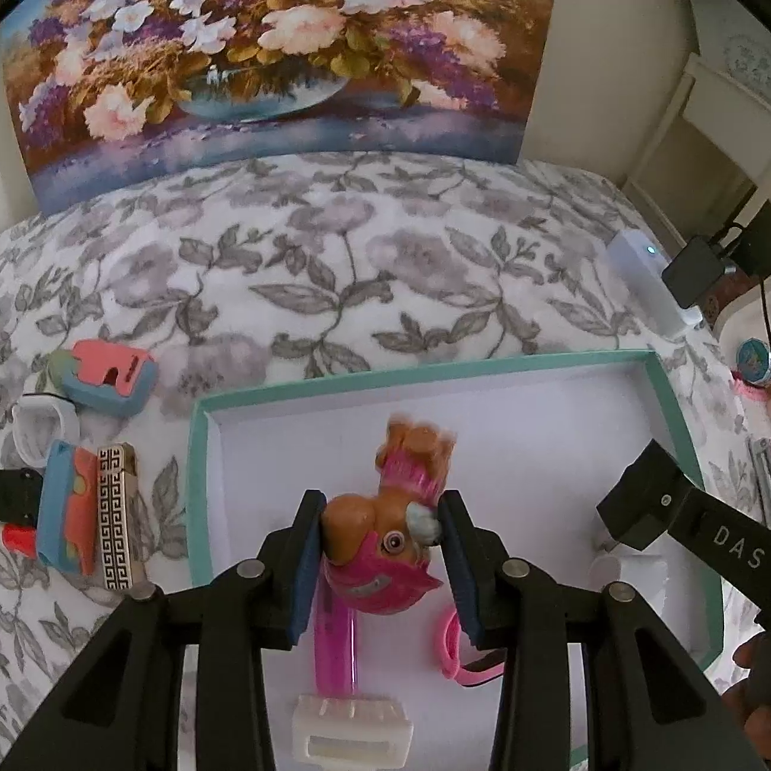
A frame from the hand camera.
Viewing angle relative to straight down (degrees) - 27°
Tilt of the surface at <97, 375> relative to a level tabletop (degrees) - 4°
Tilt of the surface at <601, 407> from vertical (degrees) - 88°
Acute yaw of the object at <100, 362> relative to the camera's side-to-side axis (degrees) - 13°
